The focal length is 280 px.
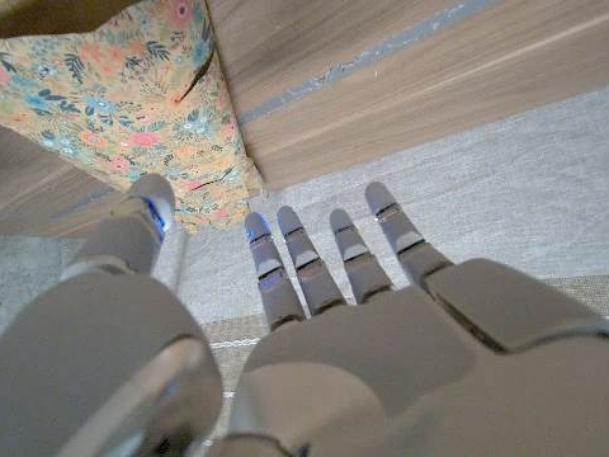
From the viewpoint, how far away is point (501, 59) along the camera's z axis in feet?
1.014

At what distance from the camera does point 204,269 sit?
0.747 metres

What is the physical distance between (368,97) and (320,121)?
67 millimetres

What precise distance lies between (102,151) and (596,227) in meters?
0.590

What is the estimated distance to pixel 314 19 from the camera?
0.224 meters

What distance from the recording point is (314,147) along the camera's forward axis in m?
0.457

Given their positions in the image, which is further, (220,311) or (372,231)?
(220,311)

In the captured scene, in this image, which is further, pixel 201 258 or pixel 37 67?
pixel 201 258

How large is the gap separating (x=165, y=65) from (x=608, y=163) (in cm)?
53.6

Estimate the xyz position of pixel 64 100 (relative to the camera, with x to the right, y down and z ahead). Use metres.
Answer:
(-0.166, -0.080, 0.192)

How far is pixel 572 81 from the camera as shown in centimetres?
37.3

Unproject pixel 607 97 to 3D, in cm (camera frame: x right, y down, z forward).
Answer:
(40.9, -16.3, 39.9)

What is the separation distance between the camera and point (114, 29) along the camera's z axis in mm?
150

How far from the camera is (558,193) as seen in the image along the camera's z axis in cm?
41.0

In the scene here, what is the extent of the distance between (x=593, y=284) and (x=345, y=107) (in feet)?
1.280

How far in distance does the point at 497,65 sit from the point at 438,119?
105 millimetres

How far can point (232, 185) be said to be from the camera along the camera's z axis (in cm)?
40.4

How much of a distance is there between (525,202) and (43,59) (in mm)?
547

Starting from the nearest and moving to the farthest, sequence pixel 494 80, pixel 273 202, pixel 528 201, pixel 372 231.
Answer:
pixel 494 80, pixel 528 201, pixel 372 231, pixel 273 202

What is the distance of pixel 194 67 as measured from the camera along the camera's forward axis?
19.9cm

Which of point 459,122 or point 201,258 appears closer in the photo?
point 459,122

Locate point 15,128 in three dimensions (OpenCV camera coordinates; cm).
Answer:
(-22.5, -7.1, 21.5)

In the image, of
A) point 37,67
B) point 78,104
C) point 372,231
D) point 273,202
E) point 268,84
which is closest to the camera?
point 37,67
